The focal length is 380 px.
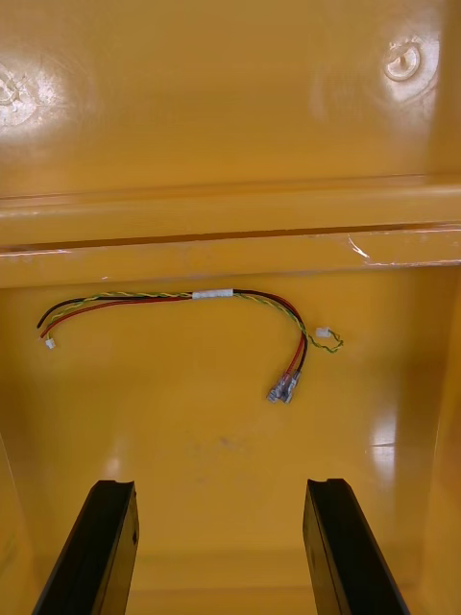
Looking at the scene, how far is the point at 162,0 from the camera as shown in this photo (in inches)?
7.24

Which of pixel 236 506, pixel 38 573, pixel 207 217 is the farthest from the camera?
pixel 38 573

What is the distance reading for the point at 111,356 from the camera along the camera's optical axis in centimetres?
24.0

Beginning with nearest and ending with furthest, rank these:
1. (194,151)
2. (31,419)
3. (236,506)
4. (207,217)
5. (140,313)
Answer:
(207,217)
(194,151)
(140,313)
(31,419)
(236,506)

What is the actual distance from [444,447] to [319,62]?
25.0 cm

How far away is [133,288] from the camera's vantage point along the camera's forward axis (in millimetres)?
227

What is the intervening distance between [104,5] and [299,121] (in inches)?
4.41

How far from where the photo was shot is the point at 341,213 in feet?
0.498

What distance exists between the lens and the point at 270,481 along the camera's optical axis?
0.268 meters

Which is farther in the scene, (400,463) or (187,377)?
(400,463)

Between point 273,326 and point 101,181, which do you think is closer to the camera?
point 101,181

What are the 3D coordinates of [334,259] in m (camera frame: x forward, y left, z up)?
(0.157, -0.047, 0.020)

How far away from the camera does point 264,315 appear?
0.232 meters

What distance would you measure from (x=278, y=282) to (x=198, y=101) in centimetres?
10.7

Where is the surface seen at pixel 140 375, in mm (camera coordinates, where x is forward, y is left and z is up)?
(244, 52, -44)

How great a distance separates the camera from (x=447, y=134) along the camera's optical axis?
202 mm

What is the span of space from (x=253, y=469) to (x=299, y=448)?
1.41 inches

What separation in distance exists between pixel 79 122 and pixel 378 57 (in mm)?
159

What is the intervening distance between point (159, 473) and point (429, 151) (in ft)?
0.866

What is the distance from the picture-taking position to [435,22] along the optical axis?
0.614 ft

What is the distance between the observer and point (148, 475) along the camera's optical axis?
0.877 ft

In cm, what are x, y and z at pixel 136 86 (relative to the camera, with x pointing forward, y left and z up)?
(19.6, 4.4, 11.5)
